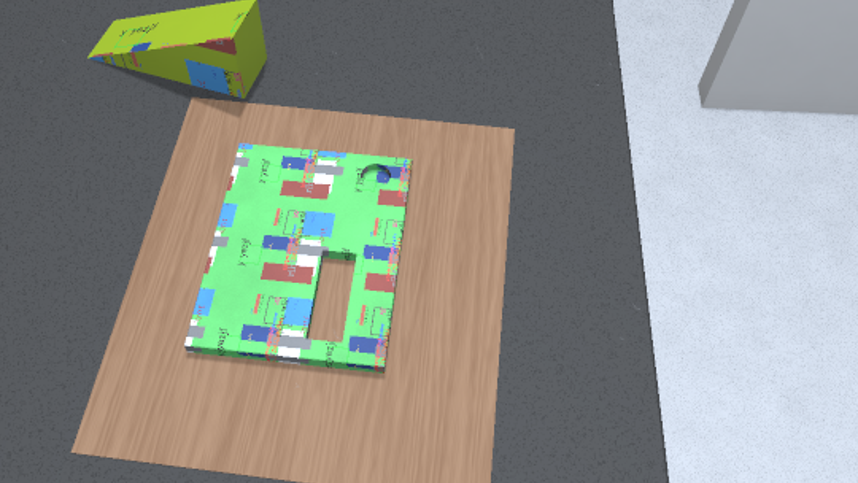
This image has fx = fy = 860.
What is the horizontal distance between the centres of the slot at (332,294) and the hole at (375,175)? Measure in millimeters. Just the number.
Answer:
91
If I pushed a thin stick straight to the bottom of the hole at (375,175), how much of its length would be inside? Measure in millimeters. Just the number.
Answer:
6
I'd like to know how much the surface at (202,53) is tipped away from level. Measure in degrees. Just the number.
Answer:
90
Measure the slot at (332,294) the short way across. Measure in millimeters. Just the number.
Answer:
21
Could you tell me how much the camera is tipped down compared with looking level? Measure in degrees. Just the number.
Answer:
57
